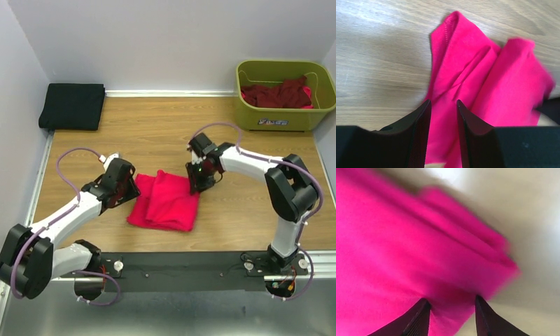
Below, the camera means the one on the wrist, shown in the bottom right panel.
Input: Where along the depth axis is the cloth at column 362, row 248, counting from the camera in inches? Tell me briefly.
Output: 5.4 inches.
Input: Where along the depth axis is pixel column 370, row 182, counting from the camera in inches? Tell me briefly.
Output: 4.6 inches.
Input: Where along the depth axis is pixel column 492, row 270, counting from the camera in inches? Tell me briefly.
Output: 5.0 inches.
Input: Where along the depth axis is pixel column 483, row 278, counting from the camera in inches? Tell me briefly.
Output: 5.2 inches.
